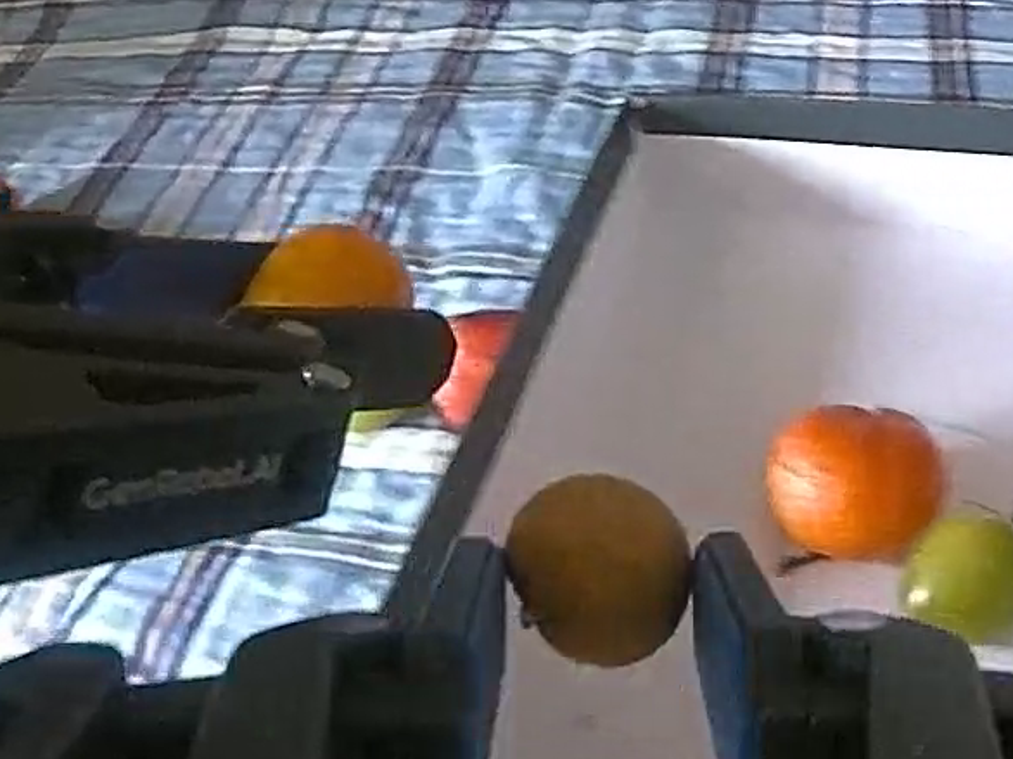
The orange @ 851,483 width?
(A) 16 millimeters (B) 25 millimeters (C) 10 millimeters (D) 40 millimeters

D

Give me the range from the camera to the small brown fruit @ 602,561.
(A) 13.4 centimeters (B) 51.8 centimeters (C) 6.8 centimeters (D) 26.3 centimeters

A

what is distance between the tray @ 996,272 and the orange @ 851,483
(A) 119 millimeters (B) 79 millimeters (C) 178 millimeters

A

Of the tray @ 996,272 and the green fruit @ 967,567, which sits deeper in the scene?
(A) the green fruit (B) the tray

B

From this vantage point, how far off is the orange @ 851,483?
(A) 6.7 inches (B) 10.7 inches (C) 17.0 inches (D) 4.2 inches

B

